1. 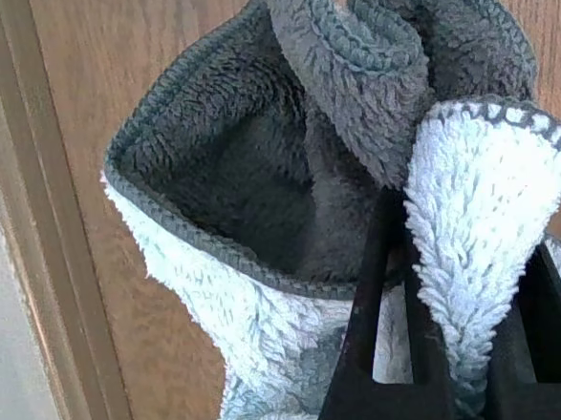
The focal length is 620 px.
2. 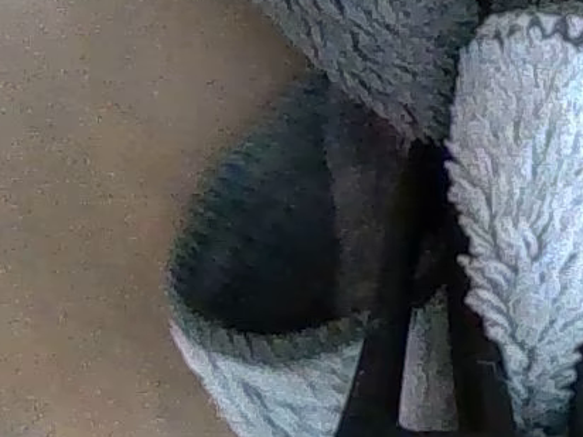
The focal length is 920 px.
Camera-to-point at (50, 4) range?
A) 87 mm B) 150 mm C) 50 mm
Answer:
B
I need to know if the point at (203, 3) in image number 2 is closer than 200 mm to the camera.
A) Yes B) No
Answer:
A
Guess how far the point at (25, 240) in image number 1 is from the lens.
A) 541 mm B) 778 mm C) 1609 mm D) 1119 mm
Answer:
A
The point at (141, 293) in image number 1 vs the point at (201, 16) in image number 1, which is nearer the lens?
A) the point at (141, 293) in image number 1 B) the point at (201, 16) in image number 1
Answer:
B
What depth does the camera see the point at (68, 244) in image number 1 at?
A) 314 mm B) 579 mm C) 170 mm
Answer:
B
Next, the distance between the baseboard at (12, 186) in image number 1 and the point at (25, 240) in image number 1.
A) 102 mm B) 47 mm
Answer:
B
